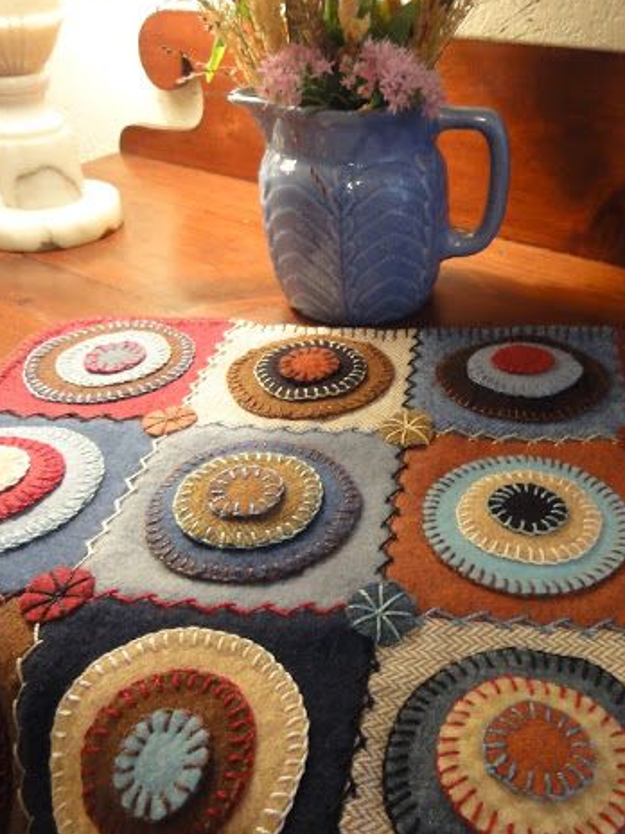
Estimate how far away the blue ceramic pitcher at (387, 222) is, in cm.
67.3
